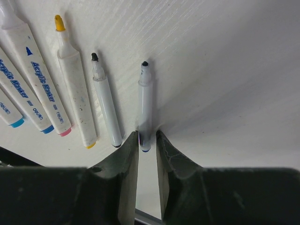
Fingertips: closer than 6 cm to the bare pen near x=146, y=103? yep
